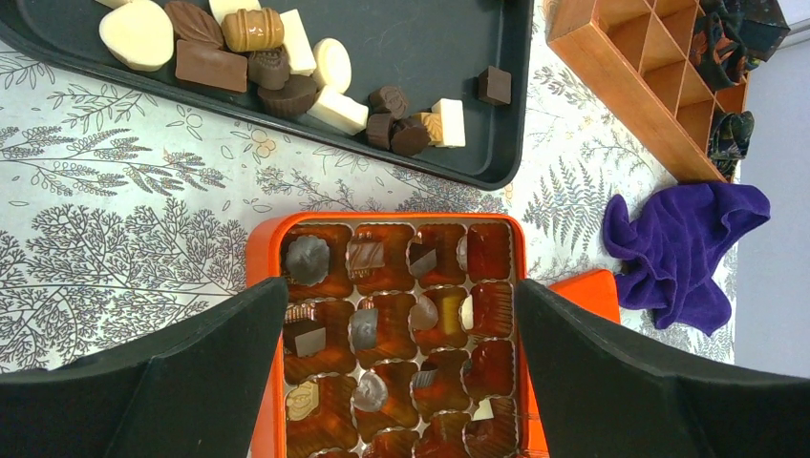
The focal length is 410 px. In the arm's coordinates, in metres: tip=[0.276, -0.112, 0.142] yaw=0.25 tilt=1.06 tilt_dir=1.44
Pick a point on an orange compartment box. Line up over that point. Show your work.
Orange compartment box: at (319, 422)
Where the gripper would land: (296, 275)
Gap right in the image ≈ 0.019 m
Gap up in the image ≈ -0.093 m
Image right, in the arm's axes = (cos(yaw), sin(yaw)) = (cos(0.25), sin(0.25)) = (0.969, 0.247)
Image up, in the arm's axes = (-sin(yaw), cos(yaw)) = (-0.247, 0.969)
Move = gap right · image right + gap up · image up = 0.019 · (0.969, 0.247) + (-0.093) · (-0.247, 0.969) = (0.041, -0.085) m
New position = tip + move = (0.276, -0.112) + (0.041, -0.085) = (0.317, -0.197) m
Distance to move = √(0.041² + (-0.085)²) = 0.094 m
Lined up before the move (within 0.02 m)? 0.094 ≥ 0.02, so no
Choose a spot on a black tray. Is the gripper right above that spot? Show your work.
Black tray: at (423, 43)
Where the gripper would land: (296, 275)
Gap right in the image ≈ 0.103 m
Gap up in the image ≈ 0.181 m
Image right, in the arm's axes = (cos(yaw), sin(yaw)) = (cos(0.25), sin(0.25)) = (0.969, 0.247)
Image up, in the arm's axes = (-sin(yaw), cos(yaw)) = (-0.247, 0.969)
Move = gap right · image right + gap up · image up = 0.103 · (0.969, 0.247) + 0.181 · (-0.247, 0.969) = (0.055, 0.201) m
New position = tip + move = (0.276, -0.112) + (0.055, 0.201) = (0.331, 0.089) m
Distance to move = √(0.055² + 0.201²) = 0.208 m
Lined up (within 0.02 m)? 0.208 ≥ 0.02, so no
